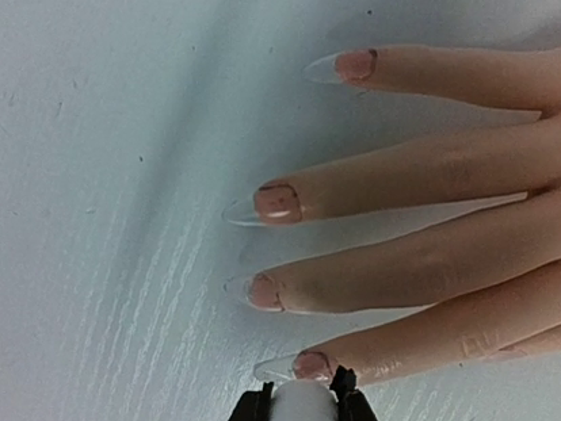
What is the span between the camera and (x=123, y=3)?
0.467 ft

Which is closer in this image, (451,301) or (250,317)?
(451,301)

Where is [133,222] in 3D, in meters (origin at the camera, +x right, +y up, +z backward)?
(-0.048, -0.004, -0.148)

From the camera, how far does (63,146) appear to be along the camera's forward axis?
150 millimetres

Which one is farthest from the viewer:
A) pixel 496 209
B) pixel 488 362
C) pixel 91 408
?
pixel 91 408

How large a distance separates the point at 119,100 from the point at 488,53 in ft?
0.370

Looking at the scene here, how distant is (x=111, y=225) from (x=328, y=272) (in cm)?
7.9

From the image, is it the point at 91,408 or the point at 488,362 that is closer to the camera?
the point at 488,362

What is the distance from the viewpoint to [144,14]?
0.142 metres

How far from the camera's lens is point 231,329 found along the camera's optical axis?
0.478 feet

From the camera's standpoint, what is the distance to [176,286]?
147 millimetres

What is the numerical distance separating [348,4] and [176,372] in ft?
0.433

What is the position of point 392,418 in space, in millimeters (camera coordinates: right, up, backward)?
(36, -69, -140)

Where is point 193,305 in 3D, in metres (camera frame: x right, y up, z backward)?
(-0.028, -0.031, -0.147)

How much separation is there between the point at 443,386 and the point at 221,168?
0.324 feet

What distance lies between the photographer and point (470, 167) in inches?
3.77

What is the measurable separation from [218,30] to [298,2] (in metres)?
0.027

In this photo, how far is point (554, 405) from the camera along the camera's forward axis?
0.132 metres

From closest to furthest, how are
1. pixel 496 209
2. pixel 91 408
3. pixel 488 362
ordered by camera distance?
pixel 496 209, pixel 488 362, pixel 91 408

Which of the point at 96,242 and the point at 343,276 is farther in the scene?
the point at 96,242

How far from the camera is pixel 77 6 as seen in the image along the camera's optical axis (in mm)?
145

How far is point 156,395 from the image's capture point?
0.153m

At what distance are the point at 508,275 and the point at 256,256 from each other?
7.4 centimetres
